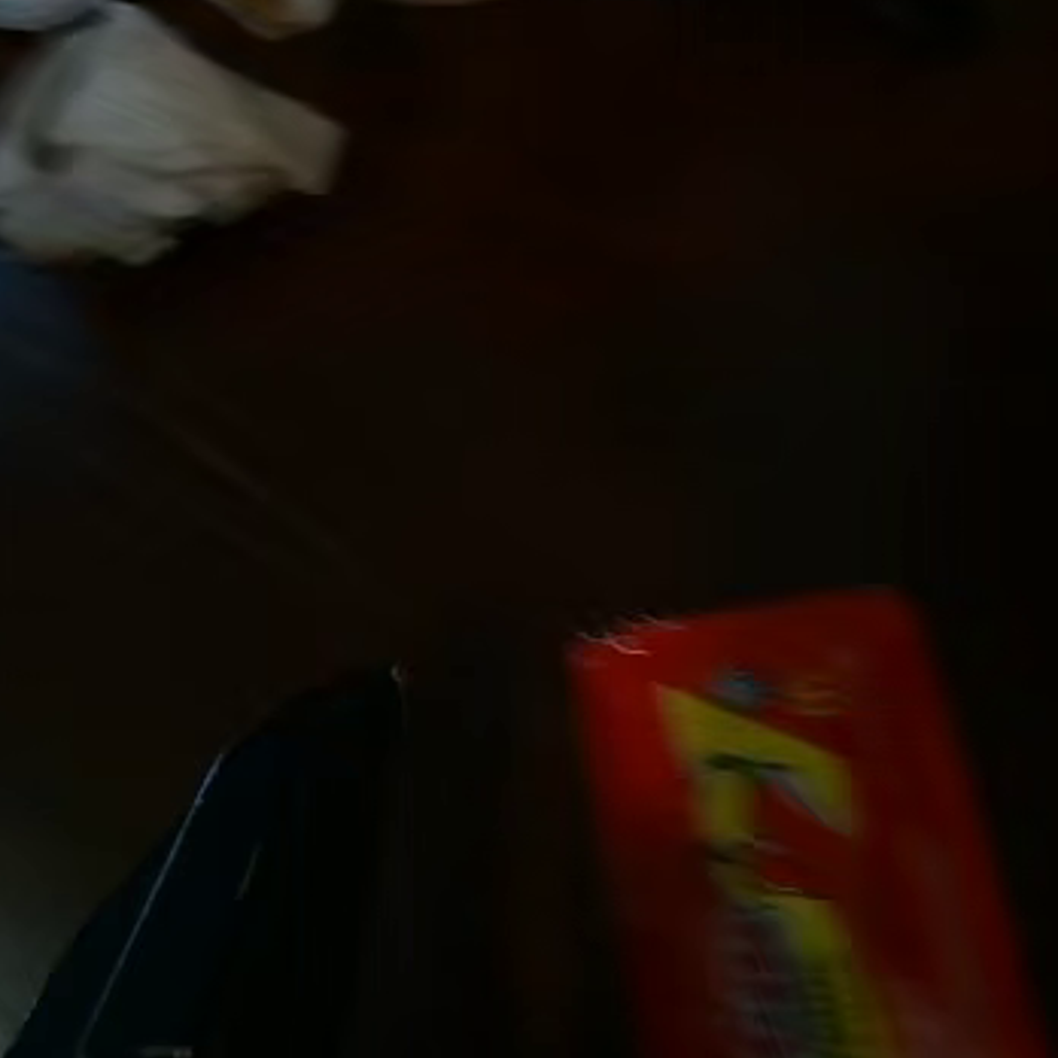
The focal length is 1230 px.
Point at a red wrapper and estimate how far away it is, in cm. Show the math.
Pixel: (822, 934)
Opposite edges: (631, 987), (1008, 915)
Size in the image = sqrt((1008 - 631)**2 + (987 - 915)**2) = 384 px
True size ~ 3.2 cm
Distance = focal length * true size / size in the image = 1230 * 3.2 / 384 = 10.2 cm
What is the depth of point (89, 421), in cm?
15.4
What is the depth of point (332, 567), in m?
0.138
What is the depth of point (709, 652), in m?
0.117
